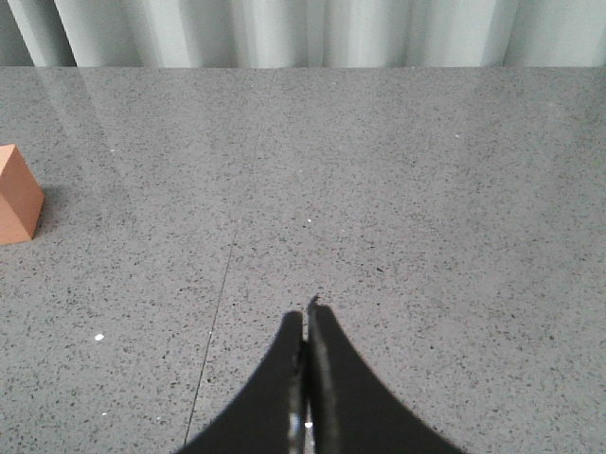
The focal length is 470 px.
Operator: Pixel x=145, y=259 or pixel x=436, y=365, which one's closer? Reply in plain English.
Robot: Comparing pixel x=436, y=365 with pixel x=145, y=259, the nearer to the camera is pixel x=436, y=365.
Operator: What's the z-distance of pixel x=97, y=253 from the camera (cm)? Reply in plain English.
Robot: The depth at pixel x=97, y=253 is 39.4 centimetres.
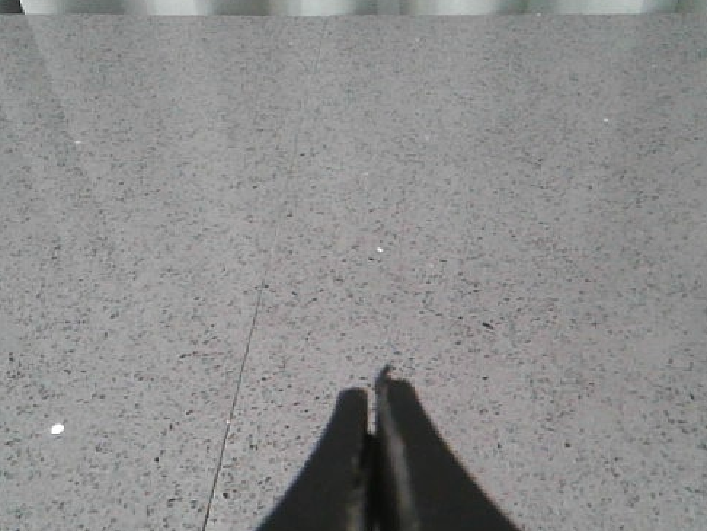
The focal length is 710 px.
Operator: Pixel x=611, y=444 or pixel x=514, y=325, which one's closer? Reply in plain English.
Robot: Comparing pixel x=514, y=325 with pixel x=611, y=444, the nearer to the camera is pixel x=611, y=444.
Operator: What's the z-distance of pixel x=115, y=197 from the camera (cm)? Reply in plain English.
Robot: The depth at pixel x=115, y=197 is 46.0 centimetres.
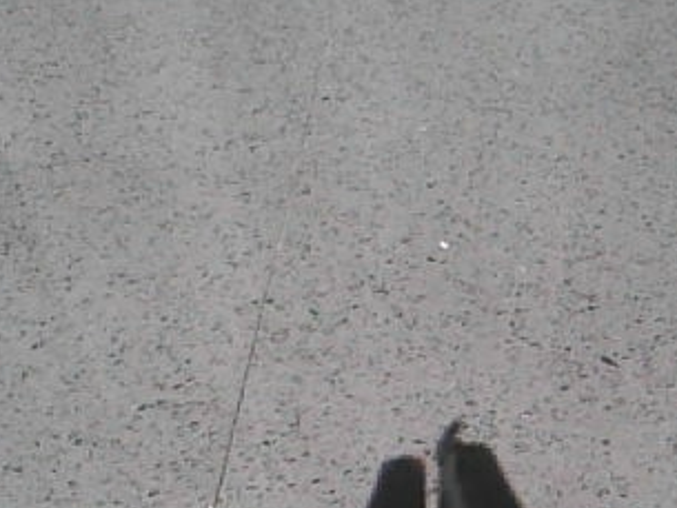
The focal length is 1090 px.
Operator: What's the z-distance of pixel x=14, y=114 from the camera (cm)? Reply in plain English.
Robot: The depth at pixel x=14, y=114 is 49.4 centimetres.
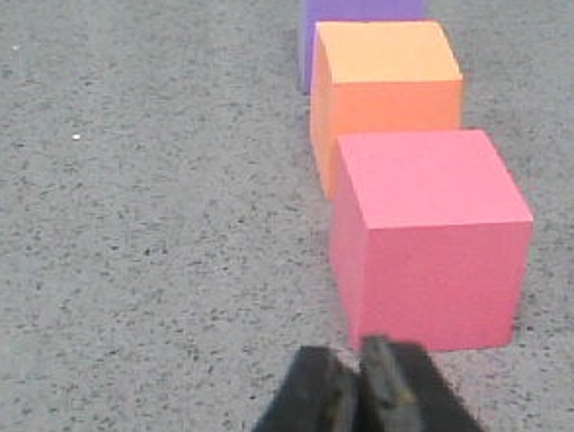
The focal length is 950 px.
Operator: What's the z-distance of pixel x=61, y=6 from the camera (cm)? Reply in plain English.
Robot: The depth at pixel x=61, y=6 is 59.4 centimetres.
